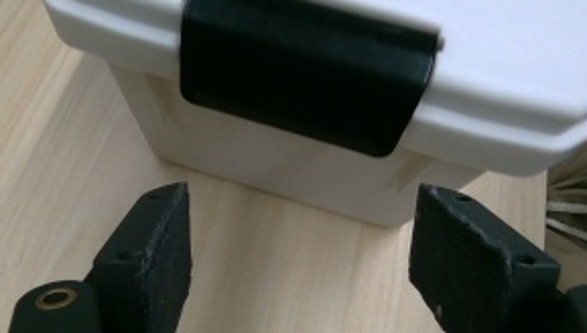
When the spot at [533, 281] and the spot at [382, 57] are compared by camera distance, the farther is the spot at [382, 57].
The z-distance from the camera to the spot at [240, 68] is five inches.
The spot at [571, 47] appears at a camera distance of five inches.
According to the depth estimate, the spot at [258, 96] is five inches from the camera.
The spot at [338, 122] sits five inches from the camera.
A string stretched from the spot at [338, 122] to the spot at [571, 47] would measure three inches.
